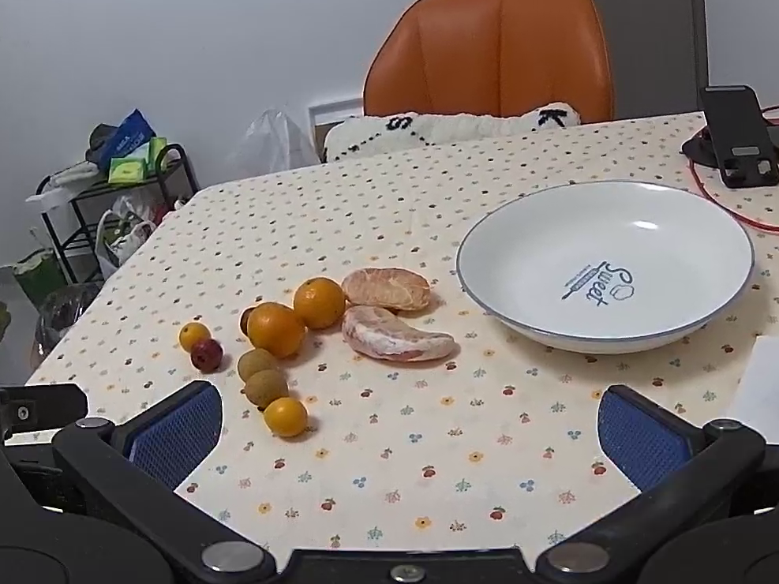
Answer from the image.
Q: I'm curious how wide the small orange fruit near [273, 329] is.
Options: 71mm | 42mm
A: 42mm
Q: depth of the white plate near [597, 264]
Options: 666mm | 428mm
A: 428mm
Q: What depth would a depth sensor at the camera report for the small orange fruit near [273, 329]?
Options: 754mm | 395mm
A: 395mm
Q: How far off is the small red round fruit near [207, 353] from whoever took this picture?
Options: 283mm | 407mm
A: 407mm
